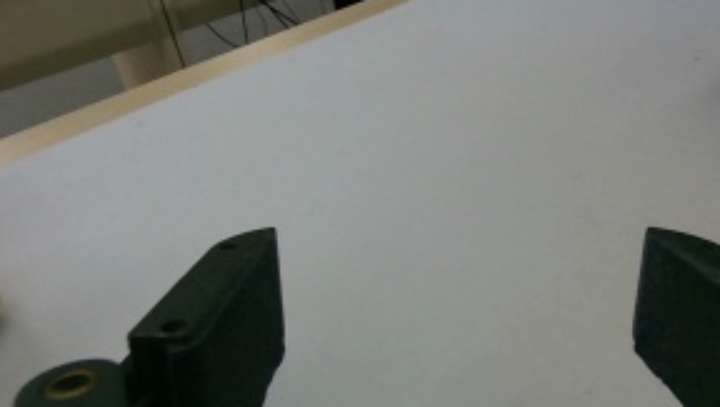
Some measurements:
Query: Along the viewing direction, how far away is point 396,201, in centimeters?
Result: 28.6 cm
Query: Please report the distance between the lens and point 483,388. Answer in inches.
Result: 7.4 in
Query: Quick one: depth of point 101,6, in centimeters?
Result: 158.2 cm
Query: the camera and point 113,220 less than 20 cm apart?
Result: No
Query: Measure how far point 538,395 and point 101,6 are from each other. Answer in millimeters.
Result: 1708 mm
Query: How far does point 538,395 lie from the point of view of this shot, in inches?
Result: 7.2 in
